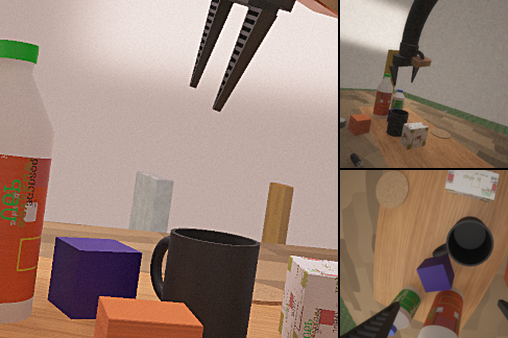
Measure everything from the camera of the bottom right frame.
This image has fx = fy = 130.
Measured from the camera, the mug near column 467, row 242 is 25 cm away.
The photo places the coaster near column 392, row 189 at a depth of 26 cm.
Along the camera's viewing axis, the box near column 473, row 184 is 16 cm out.
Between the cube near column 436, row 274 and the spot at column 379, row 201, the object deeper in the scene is the spot at column 379, row 201.
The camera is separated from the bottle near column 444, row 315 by 22 cm.
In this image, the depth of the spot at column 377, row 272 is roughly 36 cm.
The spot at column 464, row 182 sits 16 cm from the camera.
